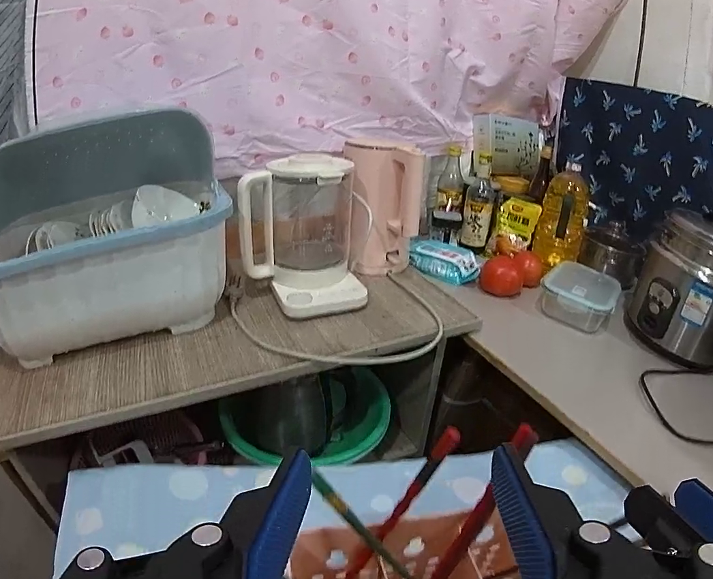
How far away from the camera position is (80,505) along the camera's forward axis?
0.37 m

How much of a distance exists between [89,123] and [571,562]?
68.1 cm

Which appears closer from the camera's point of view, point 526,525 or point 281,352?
point 526,525

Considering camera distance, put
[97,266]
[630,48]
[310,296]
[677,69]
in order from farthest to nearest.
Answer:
[630,48], [677,69], [310,296], [97,266]

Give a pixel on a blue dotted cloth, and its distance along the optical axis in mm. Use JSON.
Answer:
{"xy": [159, 507], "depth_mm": 387}

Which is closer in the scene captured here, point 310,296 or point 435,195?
point 310,296

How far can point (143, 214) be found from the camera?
0.58m

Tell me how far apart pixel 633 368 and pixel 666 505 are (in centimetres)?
61.4

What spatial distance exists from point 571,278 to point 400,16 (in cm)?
66.0

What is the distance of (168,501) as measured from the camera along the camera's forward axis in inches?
15.63

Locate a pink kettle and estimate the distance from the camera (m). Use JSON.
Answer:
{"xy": [391, 207], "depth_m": 0.733}

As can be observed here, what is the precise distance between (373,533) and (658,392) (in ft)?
1.86

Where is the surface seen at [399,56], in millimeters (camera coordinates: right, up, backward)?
(80, 508, -806)

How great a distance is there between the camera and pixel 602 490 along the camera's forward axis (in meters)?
0.42

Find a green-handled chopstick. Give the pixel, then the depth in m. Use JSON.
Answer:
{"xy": [343, 507], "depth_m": 0.217}

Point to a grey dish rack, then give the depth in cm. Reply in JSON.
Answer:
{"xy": [105, 255], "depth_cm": 45.9}

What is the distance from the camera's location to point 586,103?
3.197ft

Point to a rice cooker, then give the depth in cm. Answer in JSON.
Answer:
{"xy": [691, 289], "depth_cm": 55.6}

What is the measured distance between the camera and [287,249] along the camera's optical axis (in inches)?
26.26

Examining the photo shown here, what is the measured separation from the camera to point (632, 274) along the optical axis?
85.0 cm

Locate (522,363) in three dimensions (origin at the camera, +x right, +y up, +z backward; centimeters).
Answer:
(25.9, -11.2, -61.3)

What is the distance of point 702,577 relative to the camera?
1.71 inches

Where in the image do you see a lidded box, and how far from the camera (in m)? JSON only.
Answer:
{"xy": [579, 295], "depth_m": 0.693}
